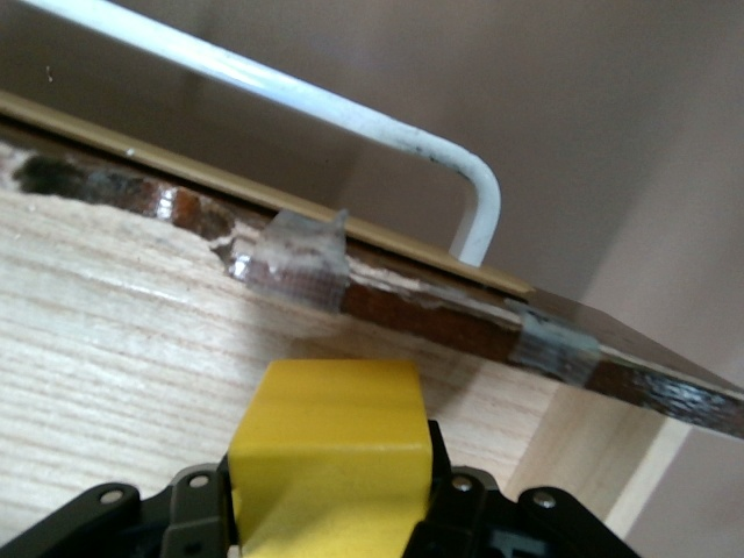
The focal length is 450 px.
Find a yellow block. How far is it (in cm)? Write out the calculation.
Location: (329, 453)
Edge pixels: (228, 459), (431, 459)
Size in the image = 431 - 228 = 203 px
Actual size: about 5.3 cm
Distance from the camera = focal length * actual size / size in the image = 450 * 5.3 / 203 = 11.7 cm
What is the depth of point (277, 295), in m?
0.106
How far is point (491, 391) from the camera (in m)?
0.187
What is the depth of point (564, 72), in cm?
24.6
